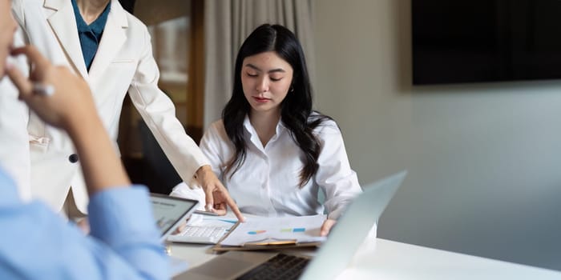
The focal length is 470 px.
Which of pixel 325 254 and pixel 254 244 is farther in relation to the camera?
pixel 254 244

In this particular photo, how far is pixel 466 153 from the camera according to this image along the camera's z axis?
2.21 m

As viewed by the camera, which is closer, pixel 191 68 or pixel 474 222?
pixel 474 222

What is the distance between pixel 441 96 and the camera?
2.26 meters

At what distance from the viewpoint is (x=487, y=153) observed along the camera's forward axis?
85.0 inches

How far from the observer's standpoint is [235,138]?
1.61 meters

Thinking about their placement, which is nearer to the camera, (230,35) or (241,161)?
(241,161)

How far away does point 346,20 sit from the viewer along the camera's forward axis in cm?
257

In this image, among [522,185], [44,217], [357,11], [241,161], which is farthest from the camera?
[357,11]

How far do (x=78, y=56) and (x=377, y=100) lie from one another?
161cm

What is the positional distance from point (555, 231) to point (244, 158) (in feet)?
4.57

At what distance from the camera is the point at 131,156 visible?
2.64 m

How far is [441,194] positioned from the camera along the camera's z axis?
2.30 m

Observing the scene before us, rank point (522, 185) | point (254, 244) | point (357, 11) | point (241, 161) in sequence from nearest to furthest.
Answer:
point (254, 244), point (241, 161), point (522, 185), point (357, 11)

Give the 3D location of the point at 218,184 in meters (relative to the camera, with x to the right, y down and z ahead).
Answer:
(-0.16, 0.11, 1.20)

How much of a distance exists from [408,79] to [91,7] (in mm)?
1565

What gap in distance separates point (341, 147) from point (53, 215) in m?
1.18

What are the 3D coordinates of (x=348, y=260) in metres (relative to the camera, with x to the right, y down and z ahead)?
(0.13, 0.22, 0.87)

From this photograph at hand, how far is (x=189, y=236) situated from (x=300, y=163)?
1.90 ft

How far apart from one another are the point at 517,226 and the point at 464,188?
276mm

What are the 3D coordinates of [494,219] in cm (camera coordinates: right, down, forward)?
(97, 36, 215)

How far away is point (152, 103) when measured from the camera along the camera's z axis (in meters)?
1.42

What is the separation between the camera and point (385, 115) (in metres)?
2.45
